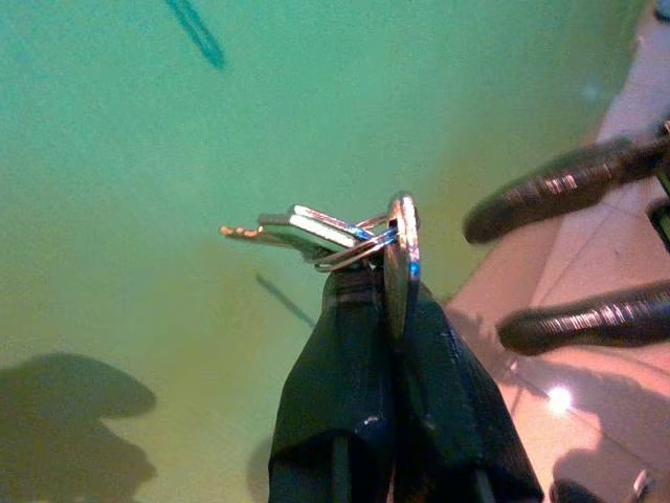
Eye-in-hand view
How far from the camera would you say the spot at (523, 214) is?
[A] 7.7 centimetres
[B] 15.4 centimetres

B

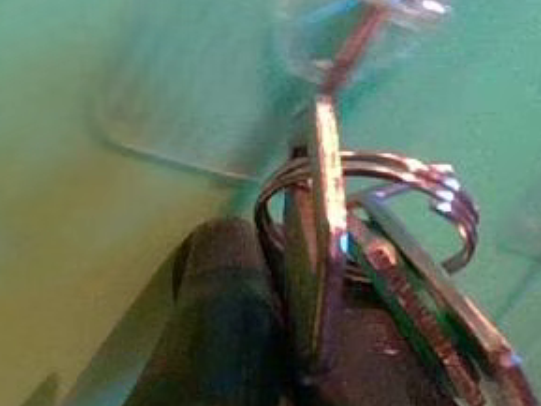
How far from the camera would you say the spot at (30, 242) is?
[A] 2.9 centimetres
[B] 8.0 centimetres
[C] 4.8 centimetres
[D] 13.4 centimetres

B

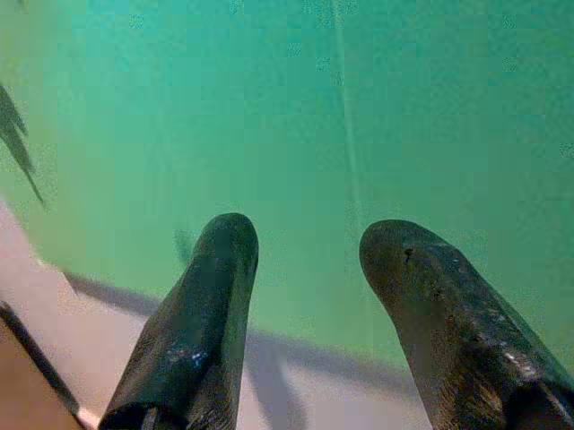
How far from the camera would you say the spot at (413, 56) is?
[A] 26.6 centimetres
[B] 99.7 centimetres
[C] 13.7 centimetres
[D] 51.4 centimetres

C

